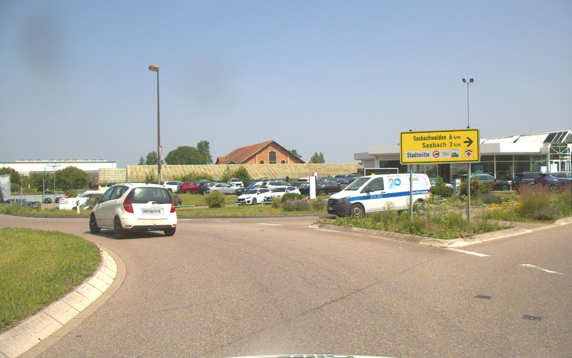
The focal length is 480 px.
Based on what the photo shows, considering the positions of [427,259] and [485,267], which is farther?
[427,259]

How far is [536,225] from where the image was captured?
52.7 ft

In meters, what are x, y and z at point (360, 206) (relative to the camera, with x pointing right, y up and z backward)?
(3.07, -1.30, -21.34)

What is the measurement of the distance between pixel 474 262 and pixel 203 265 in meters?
5.25

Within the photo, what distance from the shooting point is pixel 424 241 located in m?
12.7

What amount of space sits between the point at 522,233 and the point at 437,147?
3.44 m

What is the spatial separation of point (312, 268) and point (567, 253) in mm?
5931

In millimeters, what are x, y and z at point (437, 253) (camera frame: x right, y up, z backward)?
(3230, -1625, -10580)

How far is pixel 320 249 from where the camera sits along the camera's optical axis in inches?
441

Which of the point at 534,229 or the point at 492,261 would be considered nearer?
the point at 492,261

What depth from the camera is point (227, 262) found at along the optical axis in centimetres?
926

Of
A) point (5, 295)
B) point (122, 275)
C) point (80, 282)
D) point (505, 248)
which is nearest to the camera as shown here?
point (5, 295)

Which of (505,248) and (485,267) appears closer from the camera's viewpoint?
(485,267)

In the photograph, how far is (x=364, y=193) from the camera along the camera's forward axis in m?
21.4

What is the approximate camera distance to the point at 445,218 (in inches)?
525

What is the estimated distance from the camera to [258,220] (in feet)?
67.3

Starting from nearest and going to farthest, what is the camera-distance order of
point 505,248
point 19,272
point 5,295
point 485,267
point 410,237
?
point 5,295 → point 19,272 → point 485,267 → point 505,248 → point 410,237

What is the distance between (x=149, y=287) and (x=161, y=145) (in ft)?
64.3

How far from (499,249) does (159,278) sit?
7.75m

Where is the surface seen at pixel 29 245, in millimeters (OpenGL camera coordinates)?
(-5850, -1488, -10759)

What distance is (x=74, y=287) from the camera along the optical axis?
246 inches

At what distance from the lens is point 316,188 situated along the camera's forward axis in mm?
47741

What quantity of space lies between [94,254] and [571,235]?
40.6ft
